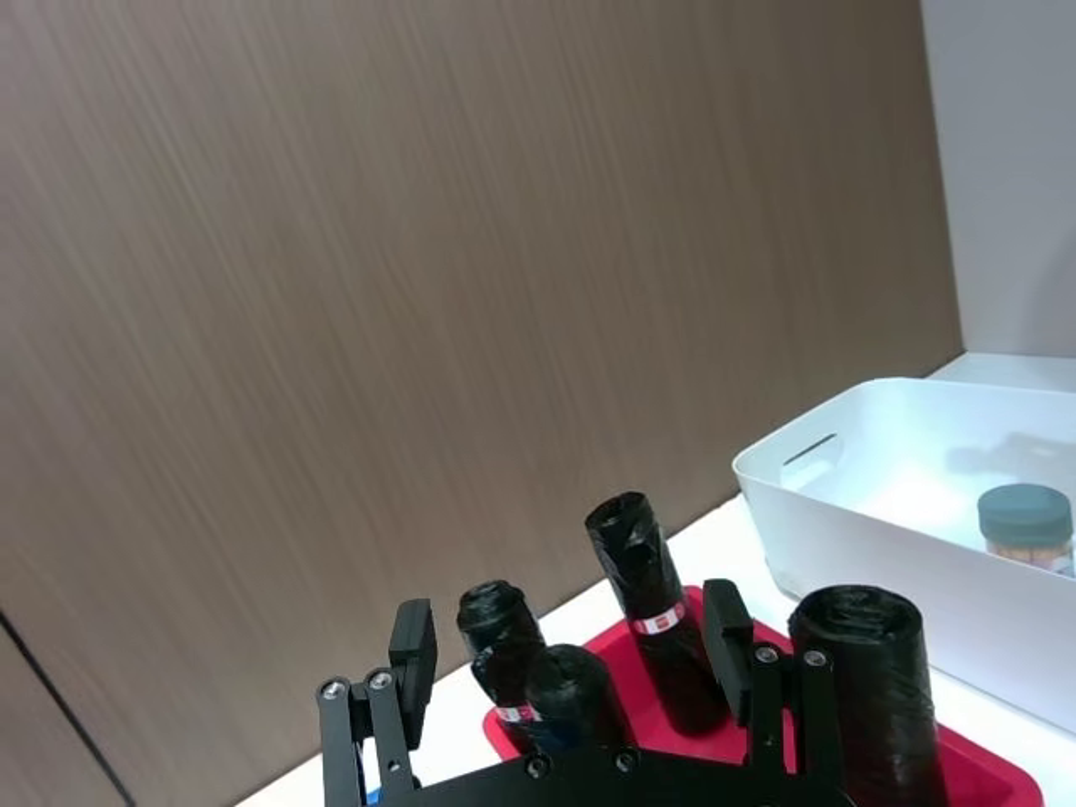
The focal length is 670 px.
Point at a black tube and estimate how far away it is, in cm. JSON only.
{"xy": [622, 525], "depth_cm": 39.9}
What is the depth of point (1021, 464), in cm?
51.3
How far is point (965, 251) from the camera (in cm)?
80.6
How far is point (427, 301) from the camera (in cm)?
53.3
